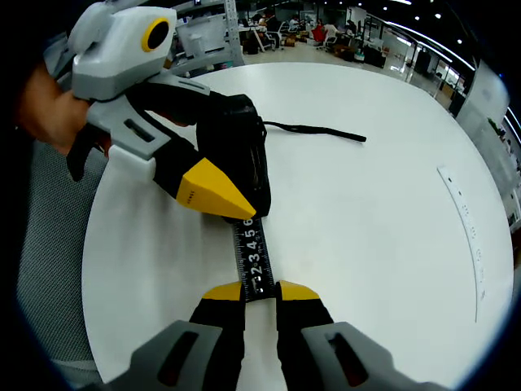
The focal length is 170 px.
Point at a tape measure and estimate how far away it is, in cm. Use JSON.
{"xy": [254, 268], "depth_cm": 10.9}
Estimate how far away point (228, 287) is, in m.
0.09
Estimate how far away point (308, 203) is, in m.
0.16
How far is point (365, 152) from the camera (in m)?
0.19
